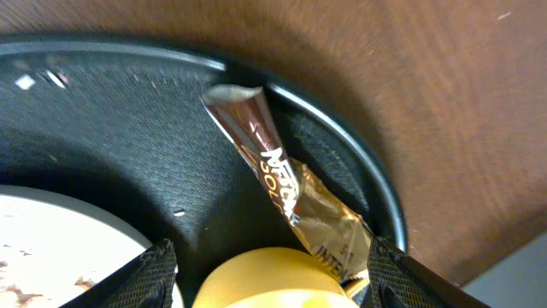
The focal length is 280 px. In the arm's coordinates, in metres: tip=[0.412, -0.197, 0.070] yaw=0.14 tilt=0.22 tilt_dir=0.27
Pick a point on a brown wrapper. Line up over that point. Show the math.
Brown wrapper: at (327, 226)
Where the gripper would land: (245, 161)
Gap right in the picture ≈ 0.043 m
Gap up in the picture ≈ -0.035 m
Picture right, in the arm's axes = (cos(yaw), sin(yaw)) = (cos(0.14), sin(0.14)) = (0.990, 0.140)
Picture up, in the arm's axes = (-sin(yaw), cos(yaw)) = (-0.140, 0.990)
Move = gap right * picture right + gap up * picture up = 0.043 * (0.990, 0.140) + (-0.035) * (-0.140, 0.990) = (0.047, -0.029) m
Goal = tip + move = (0.412, -0.197) + (0.047, -0.029) = (0.459, -0.226) m
Distance to move = sqrt(0.047^2 + (-0.029)^2) = 0.055 m
Lined up before moving (within 0.02 m)? 0.055 >= 0.02, so no
